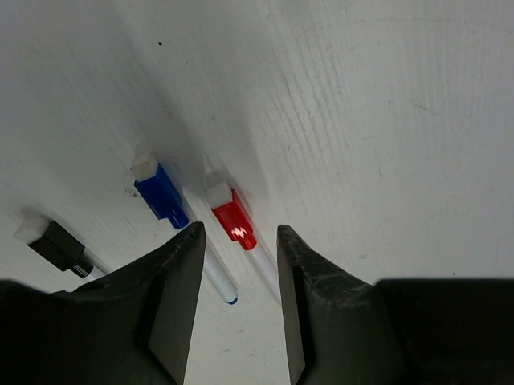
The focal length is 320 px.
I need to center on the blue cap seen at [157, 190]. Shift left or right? Left
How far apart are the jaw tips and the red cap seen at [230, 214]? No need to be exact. 0.01 m
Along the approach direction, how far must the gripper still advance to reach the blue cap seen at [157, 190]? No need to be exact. 0.01 m
